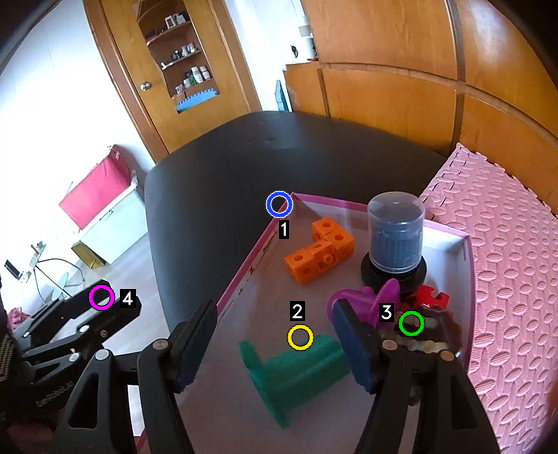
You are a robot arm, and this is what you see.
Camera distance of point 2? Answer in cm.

15.2 centimetres

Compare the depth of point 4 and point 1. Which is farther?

point 1

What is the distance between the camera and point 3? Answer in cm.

9.8 centimetres

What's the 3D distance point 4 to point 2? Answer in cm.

18.1 centimetres

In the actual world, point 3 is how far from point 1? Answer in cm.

24.7 centimetres

